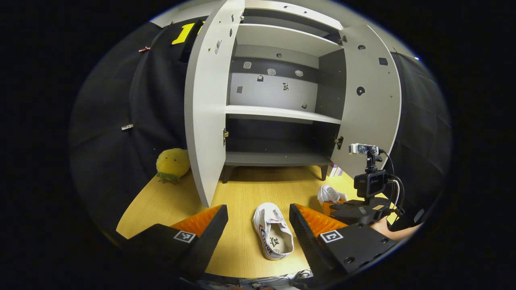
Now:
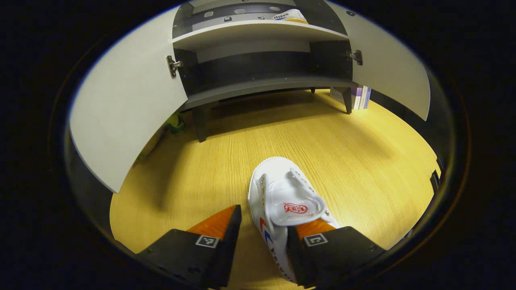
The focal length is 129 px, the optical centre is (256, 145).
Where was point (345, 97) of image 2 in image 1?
[323, 169]
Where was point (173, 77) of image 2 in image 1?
[223, 145]
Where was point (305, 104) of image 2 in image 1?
[295, 170]
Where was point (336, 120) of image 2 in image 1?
[311, 185]
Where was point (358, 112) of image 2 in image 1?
[330, 179]
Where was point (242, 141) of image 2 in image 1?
[250, 190]
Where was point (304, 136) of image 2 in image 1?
[286, 193]
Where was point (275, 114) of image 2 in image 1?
[274, 174]
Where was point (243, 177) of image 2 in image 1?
[249, 209]
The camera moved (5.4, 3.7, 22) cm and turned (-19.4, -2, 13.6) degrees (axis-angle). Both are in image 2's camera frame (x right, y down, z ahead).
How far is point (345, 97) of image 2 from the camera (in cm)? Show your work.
Match in image 1: (323, 169)
Lens distortion: too large to triangulate
Estimated depth: about 29.9 cm
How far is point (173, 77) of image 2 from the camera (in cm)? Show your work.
Match in image 1: (223, 145)
Lens distortion: too large to triangulate
Estimated depth: about 17.1 cm
